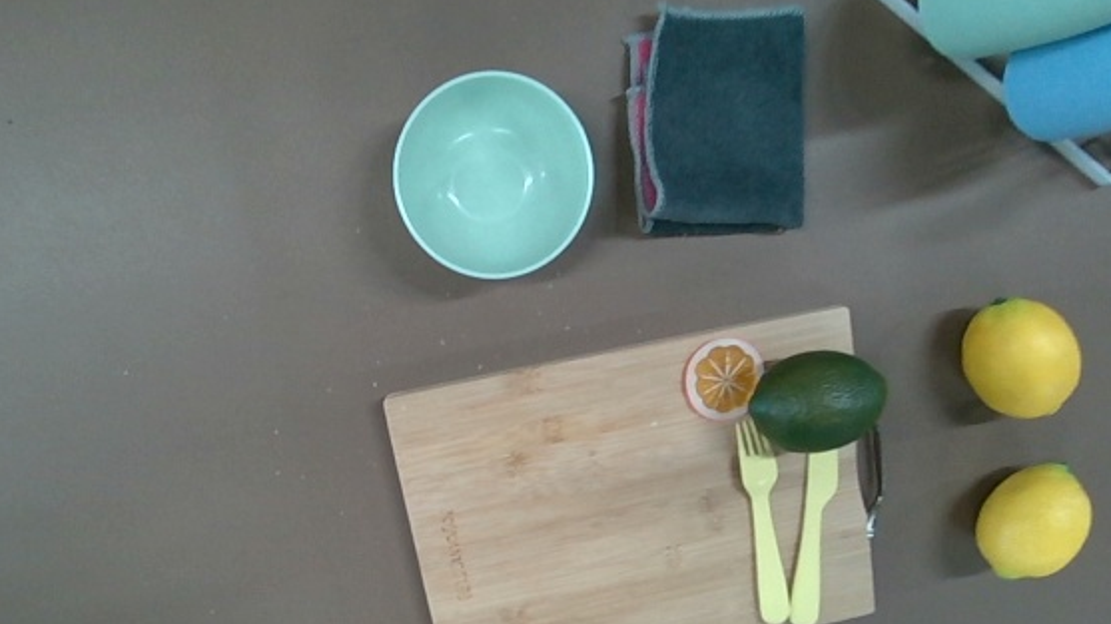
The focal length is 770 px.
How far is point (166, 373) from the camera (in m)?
0.522
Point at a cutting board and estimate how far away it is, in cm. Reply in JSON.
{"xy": [577, 507], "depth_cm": 54.9}
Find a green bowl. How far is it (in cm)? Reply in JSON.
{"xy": [493, 158], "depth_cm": 49.7}
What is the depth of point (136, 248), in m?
0.505
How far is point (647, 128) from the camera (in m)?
0.492
